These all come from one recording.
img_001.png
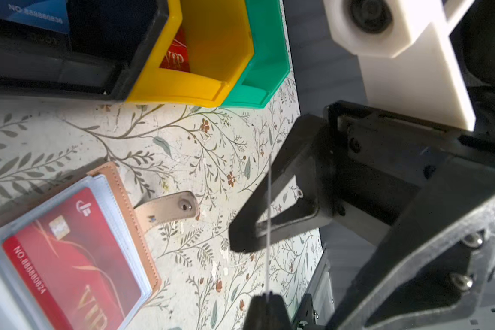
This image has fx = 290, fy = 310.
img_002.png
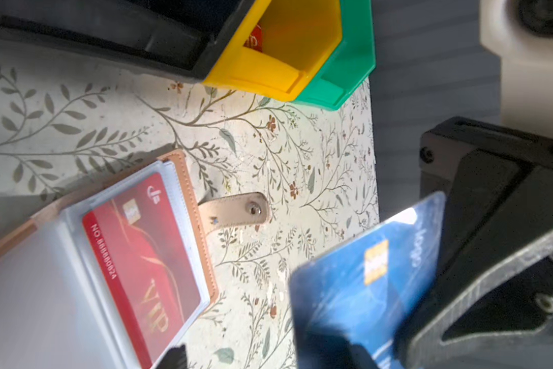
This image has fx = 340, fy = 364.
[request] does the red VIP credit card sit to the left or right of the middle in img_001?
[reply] left
